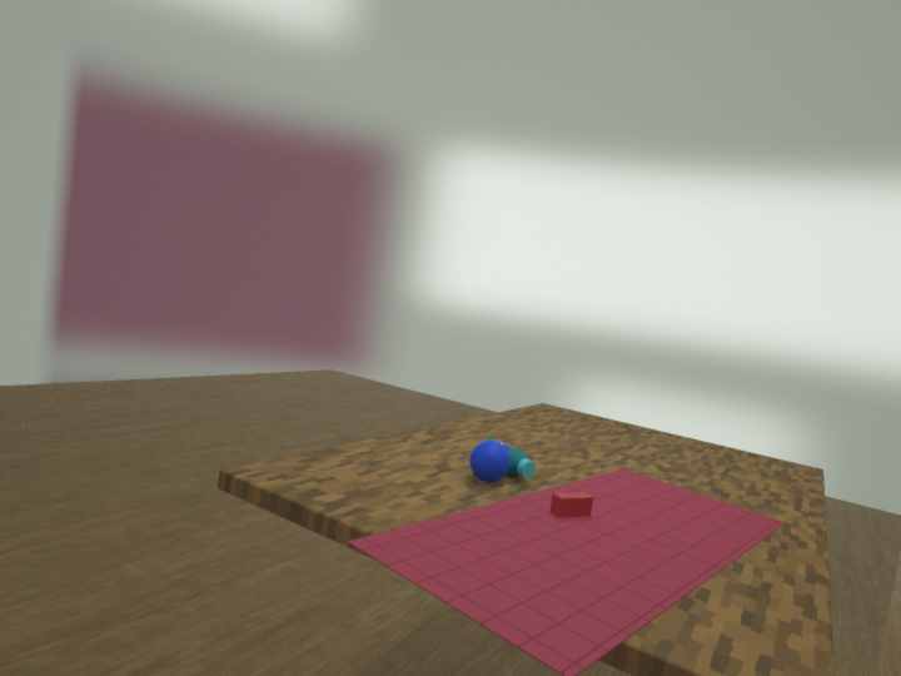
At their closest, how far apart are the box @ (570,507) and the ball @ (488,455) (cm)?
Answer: 11 centimeters
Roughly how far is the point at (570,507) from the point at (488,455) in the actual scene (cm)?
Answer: 15 centimeters
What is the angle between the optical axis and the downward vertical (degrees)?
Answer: 86°
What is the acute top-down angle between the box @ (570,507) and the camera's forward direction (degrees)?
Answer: 63°
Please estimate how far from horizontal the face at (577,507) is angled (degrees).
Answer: 90°
